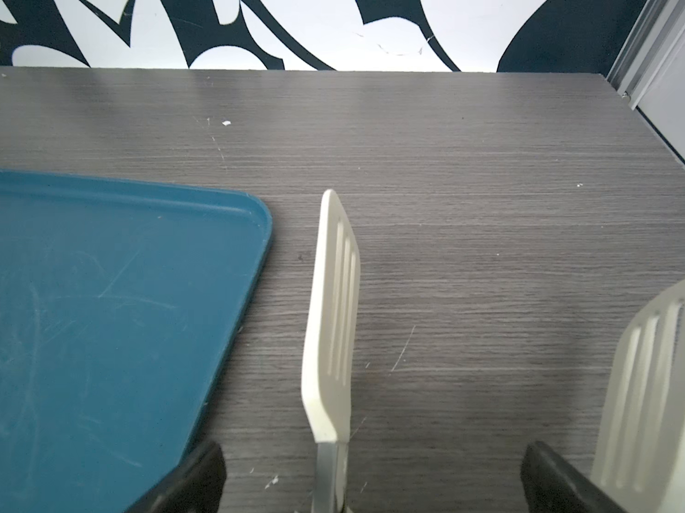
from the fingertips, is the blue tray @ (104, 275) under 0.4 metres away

Yes

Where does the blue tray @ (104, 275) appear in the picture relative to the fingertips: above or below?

Above

